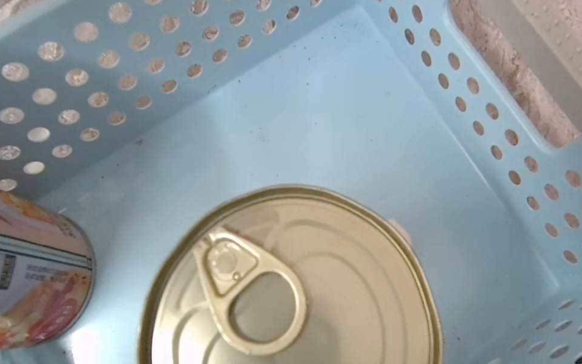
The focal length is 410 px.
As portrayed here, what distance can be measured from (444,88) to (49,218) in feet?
0.674

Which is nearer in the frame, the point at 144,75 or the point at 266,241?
the point at 266,241

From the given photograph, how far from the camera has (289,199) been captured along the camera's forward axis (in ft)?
0.355

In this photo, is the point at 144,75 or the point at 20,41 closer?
the point at 20,41

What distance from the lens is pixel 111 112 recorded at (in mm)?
224

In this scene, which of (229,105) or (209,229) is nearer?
(209,229)

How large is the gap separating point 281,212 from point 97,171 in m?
0.168

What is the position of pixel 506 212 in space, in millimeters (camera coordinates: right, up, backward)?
(119, -16, -209)

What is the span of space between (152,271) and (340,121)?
0.418 feet

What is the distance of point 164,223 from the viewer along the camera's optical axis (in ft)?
0.745

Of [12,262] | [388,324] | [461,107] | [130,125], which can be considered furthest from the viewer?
[130,125]

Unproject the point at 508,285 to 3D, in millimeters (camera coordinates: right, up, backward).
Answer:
(115, -51, -196)

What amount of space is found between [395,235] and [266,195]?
35mm

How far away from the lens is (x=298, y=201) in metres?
0.108

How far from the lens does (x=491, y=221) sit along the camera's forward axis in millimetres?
208

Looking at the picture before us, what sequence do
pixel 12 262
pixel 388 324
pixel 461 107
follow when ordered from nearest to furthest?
pixel 388 324
pixel 12 262
pixel 461 107

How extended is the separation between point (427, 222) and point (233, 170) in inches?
4.33

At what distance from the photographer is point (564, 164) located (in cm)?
16.1

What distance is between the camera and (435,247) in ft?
0.678

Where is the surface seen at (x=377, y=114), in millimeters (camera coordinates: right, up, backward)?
(51, 35, -235)

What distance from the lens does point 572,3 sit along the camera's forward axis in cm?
24.8

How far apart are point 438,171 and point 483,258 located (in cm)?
5.1

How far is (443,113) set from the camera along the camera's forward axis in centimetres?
22.7
